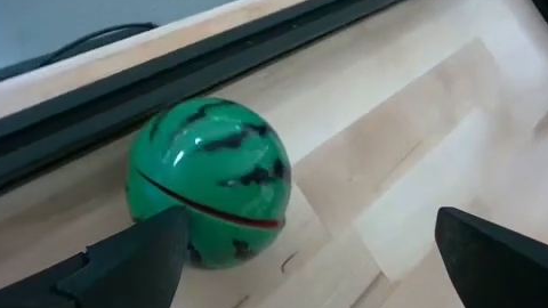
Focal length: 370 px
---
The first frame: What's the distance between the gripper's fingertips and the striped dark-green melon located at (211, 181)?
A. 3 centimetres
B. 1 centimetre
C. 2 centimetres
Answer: A. 3 centimetres
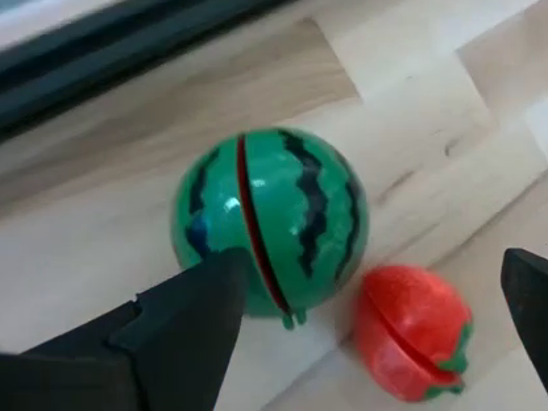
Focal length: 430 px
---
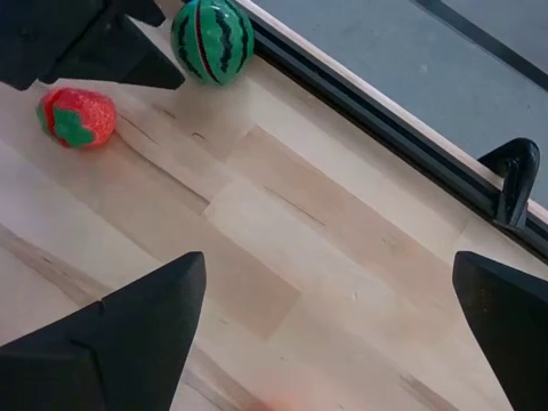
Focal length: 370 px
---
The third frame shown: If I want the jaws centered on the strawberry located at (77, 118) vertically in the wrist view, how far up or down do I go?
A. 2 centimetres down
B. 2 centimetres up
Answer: B. 2 centimetres up
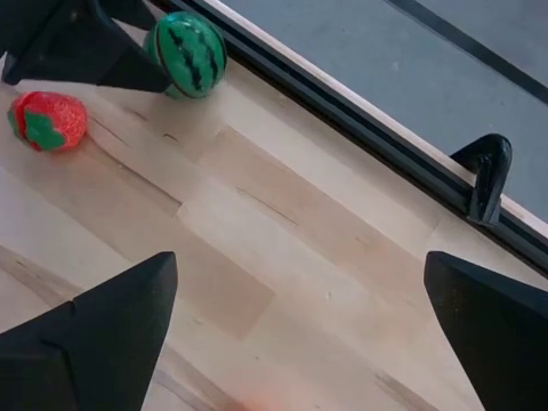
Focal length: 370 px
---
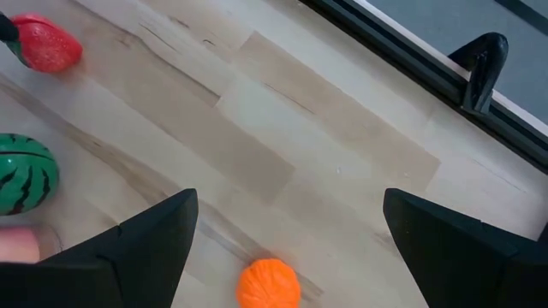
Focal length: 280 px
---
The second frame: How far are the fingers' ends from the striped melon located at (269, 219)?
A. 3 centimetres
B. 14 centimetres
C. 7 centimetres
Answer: A. 3 centimetres
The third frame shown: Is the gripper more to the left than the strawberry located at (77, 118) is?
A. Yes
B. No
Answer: B. No
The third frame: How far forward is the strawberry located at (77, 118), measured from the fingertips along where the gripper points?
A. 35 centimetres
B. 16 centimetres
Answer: B. 16 centimetres
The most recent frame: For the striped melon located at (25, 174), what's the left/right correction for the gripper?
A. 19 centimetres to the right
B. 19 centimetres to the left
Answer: B. 19 centimetres to the left
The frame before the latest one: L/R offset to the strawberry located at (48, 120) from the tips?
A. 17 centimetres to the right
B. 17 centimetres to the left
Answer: B. 17 centimetres to the left
